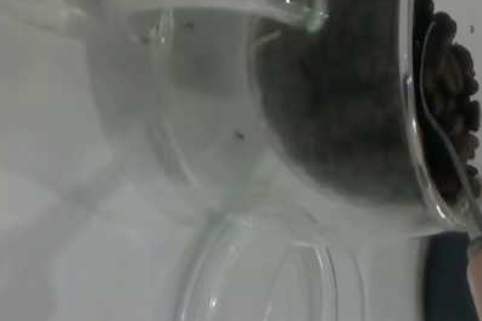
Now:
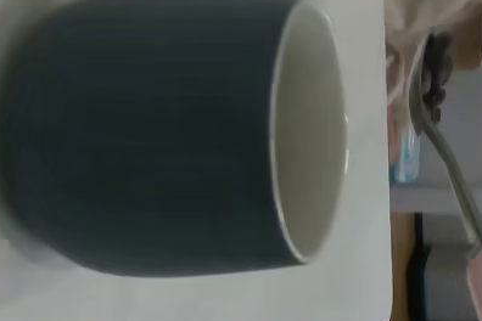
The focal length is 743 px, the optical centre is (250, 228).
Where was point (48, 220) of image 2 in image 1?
out of view
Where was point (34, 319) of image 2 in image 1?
out of view
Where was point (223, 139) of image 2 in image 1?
out of view
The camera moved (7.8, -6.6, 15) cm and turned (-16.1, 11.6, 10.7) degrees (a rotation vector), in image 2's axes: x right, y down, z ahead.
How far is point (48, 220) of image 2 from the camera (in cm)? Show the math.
In image 1: out of view, so can't triangulate
Depth by eye ~ 22.5 cm
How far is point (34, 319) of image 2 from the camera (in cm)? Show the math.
In image 1: out of view, so can't triangulate
Depth by eye ~ 25.2 cm
